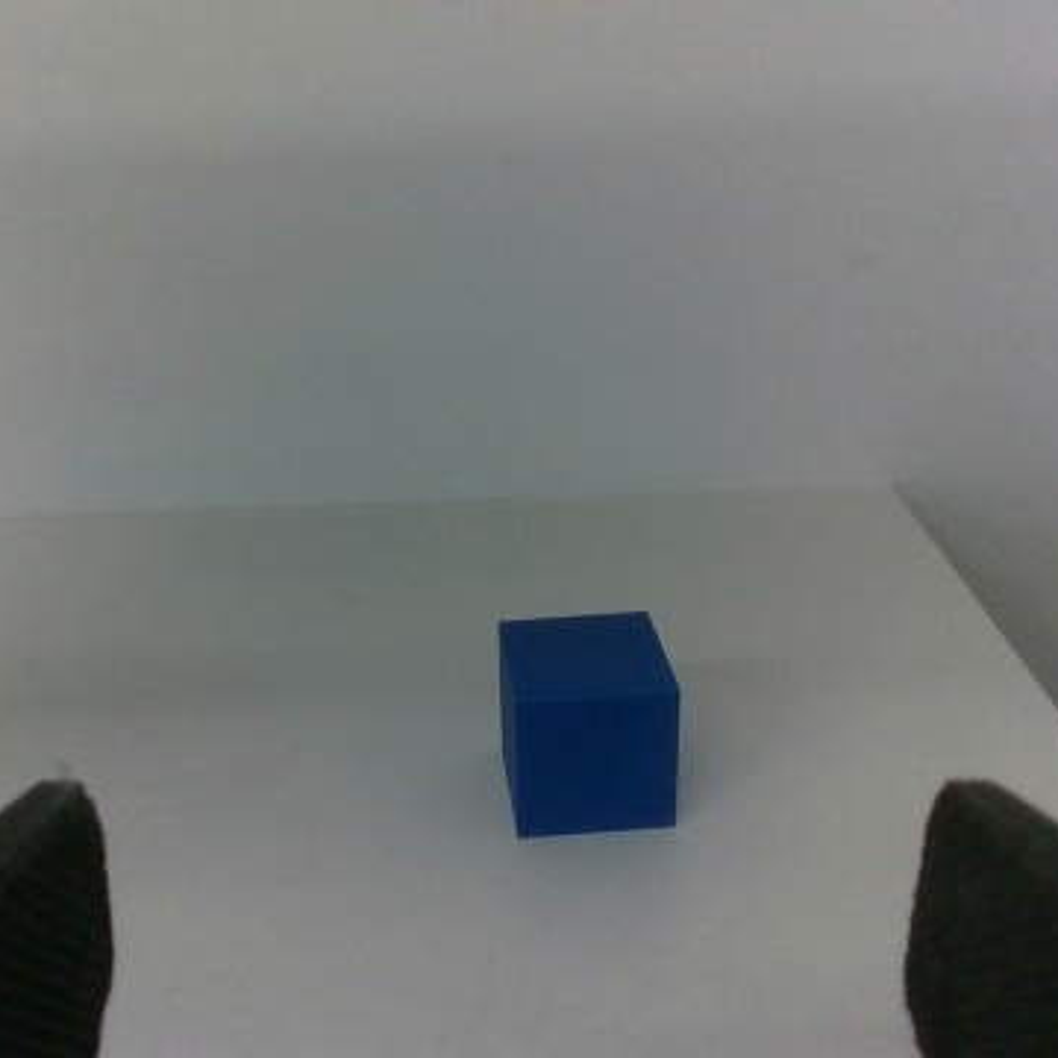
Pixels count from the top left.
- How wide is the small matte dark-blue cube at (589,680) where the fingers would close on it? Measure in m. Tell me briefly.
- The estimated width of the small matte dark-blue cube at (589,680) is 0.052 meters.
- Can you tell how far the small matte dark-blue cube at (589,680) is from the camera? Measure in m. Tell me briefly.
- The camera sees the small matte dark-blue cube at (589,680) at a depth of 0.397 meters.
